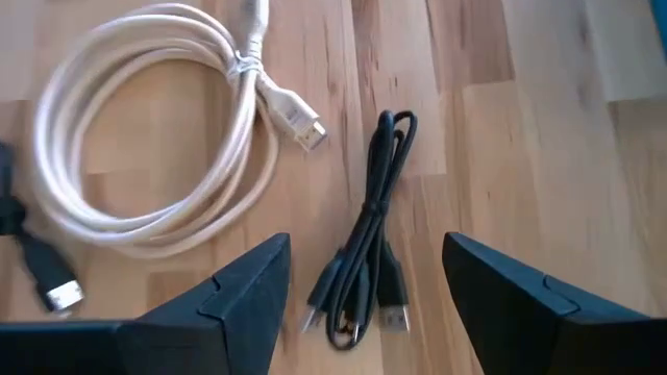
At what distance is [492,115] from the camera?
185 millimetres

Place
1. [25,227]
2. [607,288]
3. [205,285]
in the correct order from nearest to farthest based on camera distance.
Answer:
[205,285] < [607,288] < [25,227]

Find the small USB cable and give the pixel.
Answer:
(367, 265)

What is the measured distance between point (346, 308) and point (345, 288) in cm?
1.0

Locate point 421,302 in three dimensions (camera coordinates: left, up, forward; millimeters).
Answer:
(-42, -59, 173)

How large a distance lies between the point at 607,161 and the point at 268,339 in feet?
0.621

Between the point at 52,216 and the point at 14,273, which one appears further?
the point at 14,273

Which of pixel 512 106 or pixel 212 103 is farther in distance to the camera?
pixel 212 103

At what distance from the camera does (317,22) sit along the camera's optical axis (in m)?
0.207

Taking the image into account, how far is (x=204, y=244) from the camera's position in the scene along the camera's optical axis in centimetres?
19.3

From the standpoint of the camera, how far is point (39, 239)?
196mm

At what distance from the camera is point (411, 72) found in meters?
0.195

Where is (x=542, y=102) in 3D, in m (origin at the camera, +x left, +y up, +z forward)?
(-0.111, 0.047, 0.183)

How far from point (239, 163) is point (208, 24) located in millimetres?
91

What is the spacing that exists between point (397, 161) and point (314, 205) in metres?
0.052

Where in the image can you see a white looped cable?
(157, 136)

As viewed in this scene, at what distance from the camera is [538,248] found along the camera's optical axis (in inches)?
6.74

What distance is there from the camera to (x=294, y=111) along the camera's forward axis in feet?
0.609

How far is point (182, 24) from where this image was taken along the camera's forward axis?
19.6cm
